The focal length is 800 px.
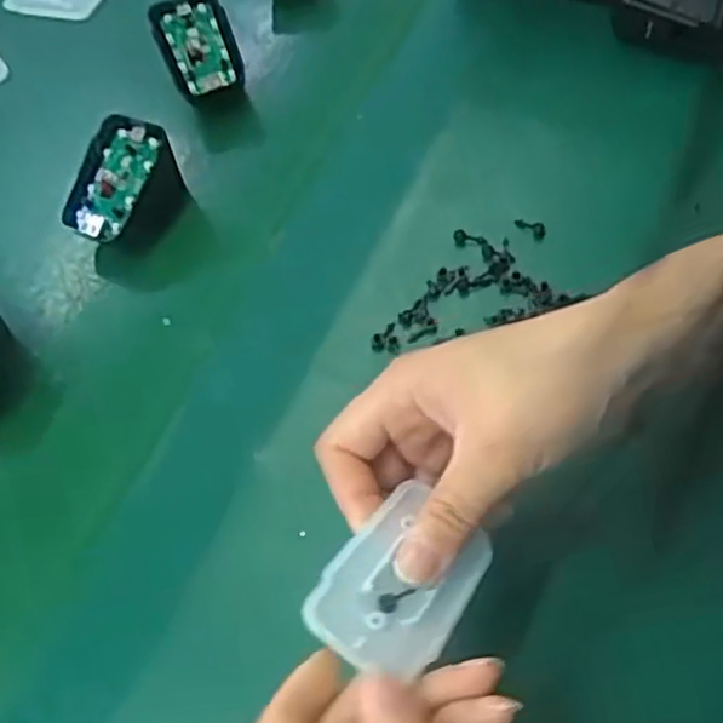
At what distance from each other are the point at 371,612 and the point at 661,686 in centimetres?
13.7

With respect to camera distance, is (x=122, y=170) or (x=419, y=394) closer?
(x=419, y=394)

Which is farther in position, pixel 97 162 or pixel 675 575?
pixel 97 162

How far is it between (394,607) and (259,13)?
459mm

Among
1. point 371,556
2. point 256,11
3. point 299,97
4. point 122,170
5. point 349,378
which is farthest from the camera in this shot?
point 256,11

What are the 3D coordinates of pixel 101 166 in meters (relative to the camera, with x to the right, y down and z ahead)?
(-0.140, -0.103, 0.472)

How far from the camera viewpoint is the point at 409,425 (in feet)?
0.912

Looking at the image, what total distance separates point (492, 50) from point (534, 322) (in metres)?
0.323

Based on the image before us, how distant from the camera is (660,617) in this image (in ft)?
1.036

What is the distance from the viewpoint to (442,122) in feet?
1.657

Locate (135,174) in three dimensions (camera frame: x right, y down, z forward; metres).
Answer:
(-0.121, -0.098, 0.466)

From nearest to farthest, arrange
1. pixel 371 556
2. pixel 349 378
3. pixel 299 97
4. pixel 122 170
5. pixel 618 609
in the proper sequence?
pixel 371 556
pixel 618 609
pixel 349 378
pixel 122 170
pixel 299 97

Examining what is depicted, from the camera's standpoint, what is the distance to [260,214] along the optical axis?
0.478 m

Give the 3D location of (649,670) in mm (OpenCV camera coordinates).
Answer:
(119, 127, 305)

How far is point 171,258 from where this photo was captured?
466 mm

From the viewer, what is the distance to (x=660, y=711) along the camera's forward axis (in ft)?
0.967

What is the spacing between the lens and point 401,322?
40.6cm

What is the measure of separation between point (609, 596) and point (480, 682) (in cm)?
11.0

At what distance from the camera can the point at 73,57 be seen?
614 millimetres

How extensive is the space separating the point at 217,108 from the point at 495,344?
31.8 cm

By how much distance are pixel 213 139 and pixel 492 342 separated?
1.018ft

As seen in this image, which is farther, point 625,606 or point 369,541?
point 625,606

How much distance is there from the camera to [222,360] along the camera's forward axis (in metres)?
0.410
